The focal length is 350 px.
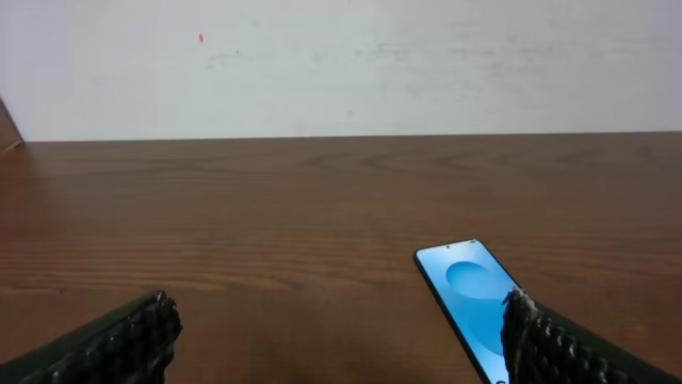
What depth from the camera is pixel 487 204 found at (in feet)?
1.415

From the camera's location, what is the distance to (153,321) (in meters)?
0.082

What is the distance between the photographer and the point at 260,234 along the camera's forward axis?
385mm

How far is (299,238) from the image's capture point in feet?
1.237

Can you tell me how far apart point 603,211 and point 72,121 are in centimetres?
81.0

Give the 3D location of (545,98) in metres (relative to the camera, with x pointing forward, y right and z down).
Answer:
(0.593, 0.346, -0.162)

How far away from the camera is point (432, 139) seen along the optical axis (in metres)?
0.605

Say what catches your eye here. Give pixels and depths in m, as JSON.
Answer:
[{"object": "white wall", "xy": [341, 64], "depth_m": 0.551}]

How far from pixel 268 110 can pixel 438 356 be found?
464 millimetres

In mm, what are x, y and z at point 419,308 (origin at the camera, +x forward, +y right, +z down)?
(297, 65, 100)

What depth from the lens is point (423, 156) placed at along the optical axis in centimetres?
54.7

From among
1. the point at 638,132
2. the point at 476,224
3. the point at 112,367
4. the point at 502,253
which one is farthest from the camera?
the point at 638,132

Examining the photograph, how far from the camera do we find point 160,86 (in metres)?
0.560

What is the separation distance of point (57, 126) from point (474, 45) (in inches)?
27.99

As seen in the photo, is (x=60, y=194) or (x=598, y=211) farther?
(x=60, y=194)

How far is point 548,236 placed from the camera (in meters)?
0.378

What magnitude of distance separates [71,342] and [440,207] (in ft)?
1.305
